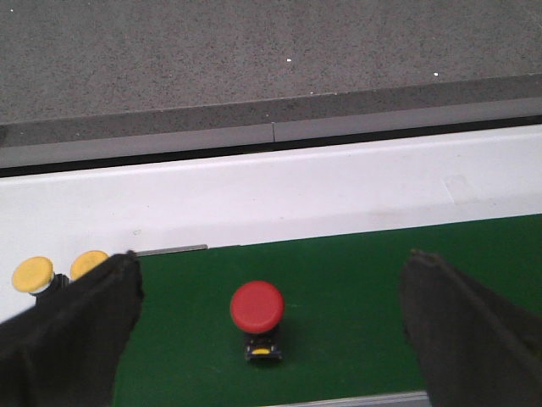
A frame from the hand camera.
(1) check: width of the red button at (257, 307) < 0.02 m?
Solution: no
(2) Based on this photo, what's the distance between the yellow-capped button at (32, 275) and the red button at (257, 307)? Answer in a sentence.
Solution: The yellow-capped button at (32, 275) and the red button at (257, 307) are 0.240 m apart.
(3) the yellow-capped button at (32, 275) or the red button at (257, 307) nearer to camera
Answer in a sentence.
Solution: Between the red button at (257, 307) and the yellow-capped button at (32, 275), the nearer to the camera turns out to be the red button.
